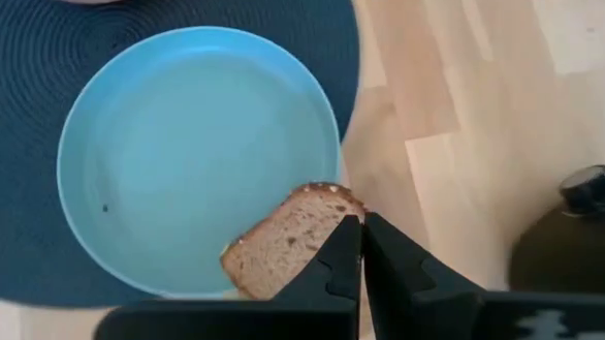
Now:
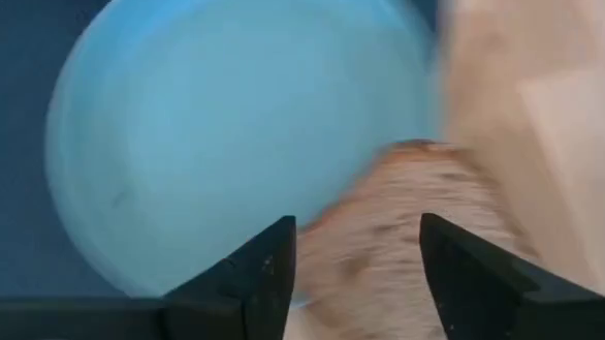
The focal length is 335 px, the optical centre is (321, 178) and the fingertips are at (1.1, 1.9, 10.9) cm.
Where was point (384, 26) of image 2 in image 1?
[309, 93]
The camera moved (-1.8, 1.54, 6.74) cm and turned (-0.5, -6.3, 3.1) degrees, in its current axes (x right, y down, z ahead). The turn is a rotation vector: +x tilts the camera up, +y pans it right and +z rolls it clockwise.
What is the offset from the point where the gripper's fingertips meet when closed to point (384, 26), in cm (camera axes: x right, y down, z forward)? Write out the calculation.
In image 1: (309, 93)
Lens distortion: small
With the camera's turn undone = (309, 93) rotated by (0.5, 6.3, -3.1) degrees = (341, 90)
Disparity in y = 90 - 26 = 64 px
Pixels from centre = 90 - 178 = -88 px
Depth = (focal length * move down - pixels from centre * move ahead) / disparity = (335 * 1.54 - (-88) * 6.74) / 64 = (515.9 - (-593.12)) / 64 = 1109.02 / 64 = 17.3 cm
Right of the camera = (x - centre x) * depth / focal length = (384 - 321) * 17.3 / 335 = 3.3 cm
Down from the camera = (y - centre y) * depth / focal length = (26 - 178) * 17.3 / 335 = -7.8 cm
Offset = (right, down, depth) - fingertips = (3.3, -7.8, 17.3) - (1.1, 1.9, 10.9) = (2.2, -9.7, 6.4) cm
Would the fingertips close on that exact spot? no
